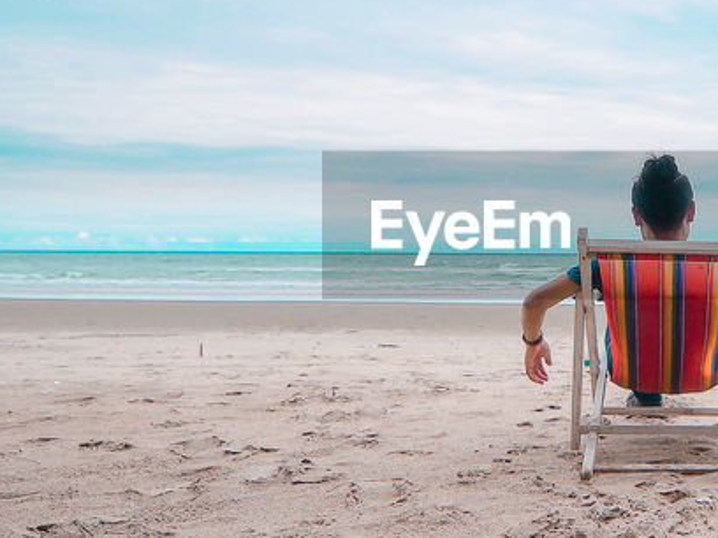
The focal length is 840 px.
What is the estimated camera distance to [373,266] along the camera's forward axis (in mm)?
33984

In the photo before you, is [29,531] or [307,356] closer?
[29,531]

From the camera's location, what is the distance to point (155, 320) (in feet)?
43.1

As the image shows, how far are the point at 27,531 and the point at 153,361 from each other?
15.2 ft

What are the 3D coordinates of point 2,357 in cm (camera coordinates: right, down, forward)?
(-267, 72, 851)

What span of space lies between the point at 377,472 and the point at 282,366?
3.61 metres

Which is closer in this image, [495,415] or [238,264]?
[495,415]

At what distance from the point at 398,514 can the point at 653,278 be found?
1427mm

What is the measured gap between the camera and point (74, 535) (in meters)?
3.38

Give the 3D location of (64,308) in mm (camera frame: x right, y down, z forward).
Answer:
(-4122, 592, 15645)

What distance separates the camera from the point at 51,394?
629 cm

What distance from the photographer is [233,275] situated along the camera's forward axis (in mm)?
30282

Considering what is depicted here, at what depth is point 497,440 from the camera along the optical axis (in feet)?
14.5

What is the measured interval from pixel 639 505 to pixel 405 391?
9.62 feet

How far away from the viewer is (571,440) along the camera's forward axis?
4.11 metres

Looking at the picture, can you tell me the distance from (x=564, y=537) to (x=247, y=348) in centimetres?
631

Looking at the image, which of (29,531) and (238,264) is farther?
(238,264)

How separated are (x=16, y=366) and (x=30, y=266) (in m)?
35.5

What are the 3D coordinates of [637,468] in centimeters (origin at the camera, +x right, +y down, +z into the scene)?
(124, 91, 362)

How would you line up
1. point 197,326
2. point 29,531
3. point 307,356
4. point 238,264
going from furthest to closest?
point 238,264
point 197,326
point 307,356
point 29,531

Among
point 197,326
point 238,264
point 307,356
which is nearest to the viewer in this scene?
point 307,356

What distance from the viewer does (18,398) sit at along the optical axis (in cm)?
619

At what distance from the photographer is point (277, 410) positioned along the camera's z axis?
5467mm
